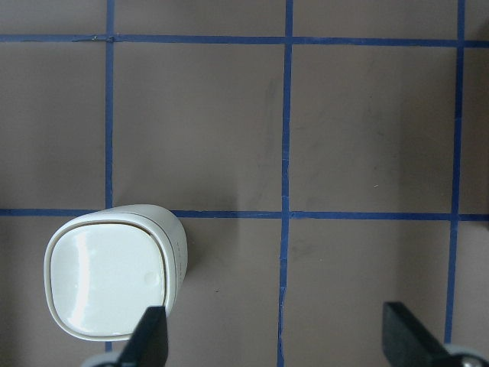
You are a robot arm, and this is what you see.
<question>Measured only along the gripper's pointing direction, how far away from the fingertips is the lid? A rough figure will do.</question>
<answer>0.19 m</answer>
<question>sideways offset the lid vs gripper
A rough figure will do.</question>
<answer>left by 0.15 m</answer>
